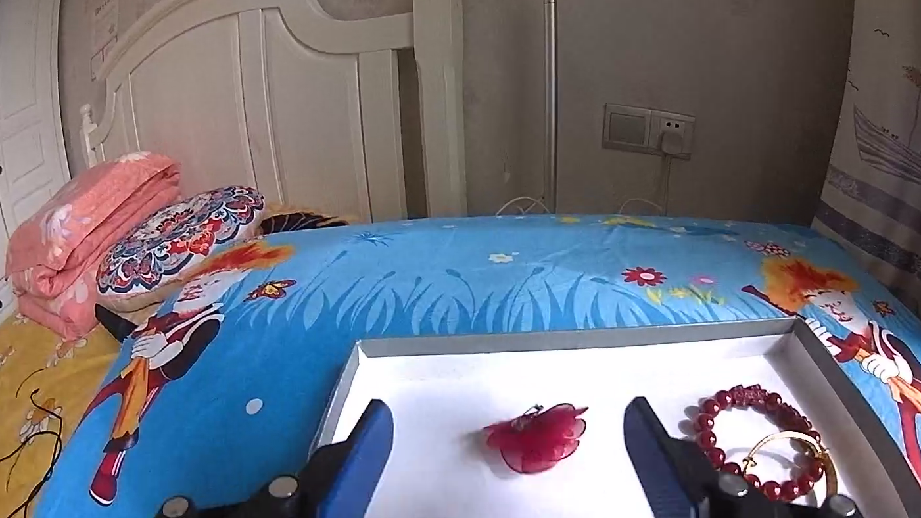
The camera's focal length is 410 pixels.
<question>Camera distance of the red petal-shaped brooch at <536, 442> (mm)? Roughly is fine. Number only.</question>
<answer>176</answer>
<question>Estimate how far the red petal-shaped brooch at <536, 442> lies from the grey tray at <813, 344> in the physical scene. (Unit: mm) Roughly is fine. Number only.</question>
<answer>197</answer>
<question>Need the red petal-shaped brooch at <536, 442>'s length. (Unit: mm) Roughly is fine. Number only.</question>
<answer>42</answer>
